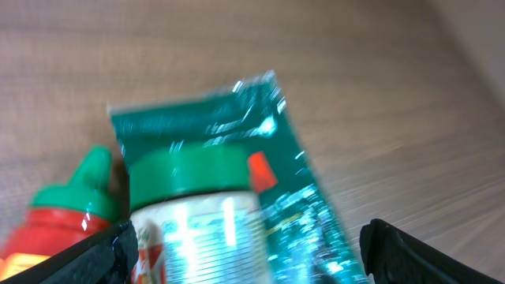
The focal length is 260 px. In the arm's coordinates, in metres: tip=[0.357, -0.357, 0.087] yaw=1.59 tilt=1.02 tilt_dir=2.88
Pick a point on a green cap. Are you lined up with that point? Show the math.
Green cap: pixel (199, 170)
Spot straight below the gripper: (231, 240)
Gap right in the picture ≈ -0.017 m
Gap up in the picture ≈ 0.030 m
Picture right, in the arm's axes = (cos(yaw), sin(yaw)) = (cos(1.59), sin(1.59)) = (-0.019, 1.000)
Picture up, in the arm's axes = (-sin(yaw), cos(yaw)) = (-1.000, -0.019)
Move = gap right × picture right + gap up × picture up = -0.017 × (-0.019, 1.000) + 0.030 × (-1.000, -0.019) = (-0.030, -0.018) m
New position = tip + move = (0.357, -0.357) + (-0.030, -0.018) = (0.327, -0.375) m
Length of the move = √((-0.030)² + (-0.018)²) = 0.035 m
Lined up (within 0.02 m)? 0.035 ≥ 0.02, so no
